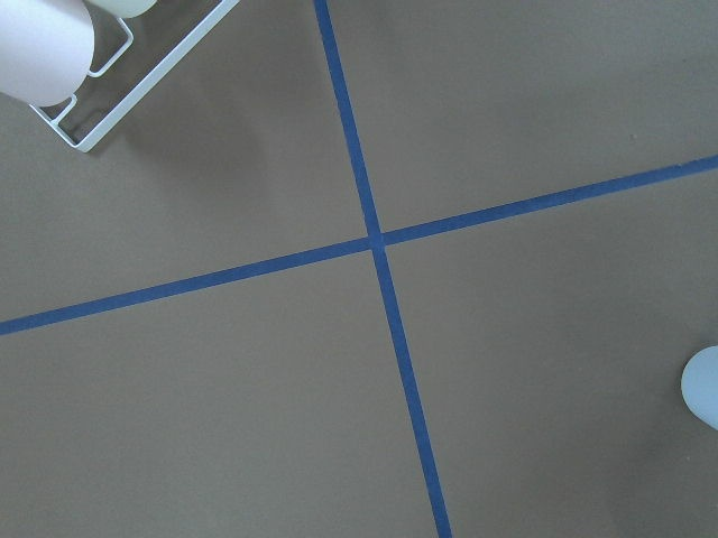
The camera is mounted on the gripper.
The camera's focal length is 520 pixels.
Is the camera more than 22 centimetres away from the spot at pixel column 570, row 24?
yes
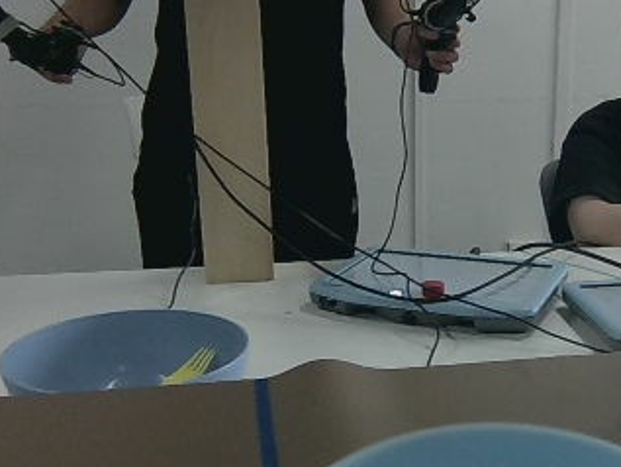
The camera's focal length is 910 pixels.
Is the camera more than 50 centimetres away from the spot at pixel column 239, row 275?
yes
